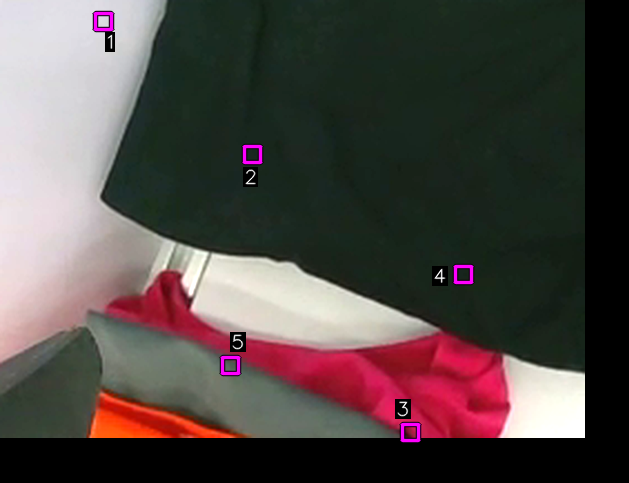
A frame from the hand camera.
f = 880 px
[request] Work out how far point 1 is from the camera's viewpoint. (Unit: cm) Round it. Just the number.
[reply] 44
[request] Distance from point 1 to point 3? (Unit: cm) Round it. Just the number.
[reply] 24
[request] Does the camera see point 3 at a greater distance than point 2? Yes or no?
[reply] No
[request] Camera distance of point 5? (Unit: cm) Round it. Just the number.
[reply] 41
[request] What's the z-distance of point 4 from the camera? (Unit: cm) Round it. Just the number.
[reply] 38
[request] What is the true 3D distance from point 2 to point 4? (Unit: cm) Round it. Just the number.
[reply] 13
